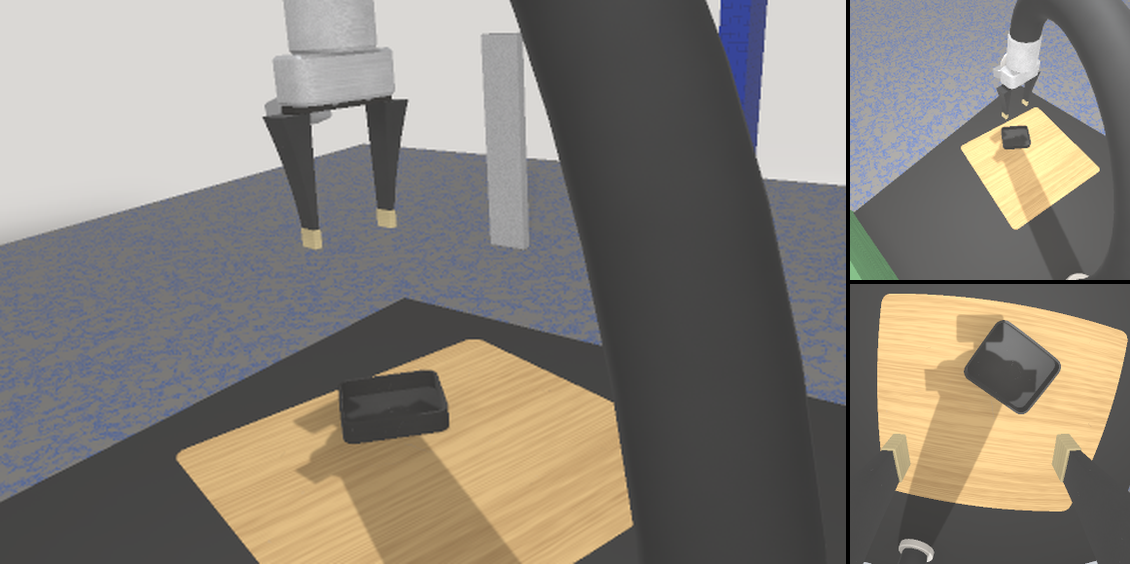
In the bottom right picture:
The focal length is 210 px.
Measured from the camera, the point at (x=1061, y=487) is 0.373 m away.
Along the optical axis, the point at (x=858, y=429) is offset behind the tray @ (x=1011, y=368) by 0.047 m.
The distance separating the point at (x=858, y=429) and the tray @ (x=1011, y=368) is roughly 0.278 m.
The distance from the camera to the point at (x=964, y=499) is 0.384 m.
Comparing the point at (x=933, y=321) with the point at (x=1055, y=385), the nearer to the camera is the point at (x=933, y=321).
In this image, the depth of the point at (x=1080, y=357) is roughly 0.274 m.
Relative to the camera, the point at (x=1005, y=369) sits at a depth of 0.280 m.
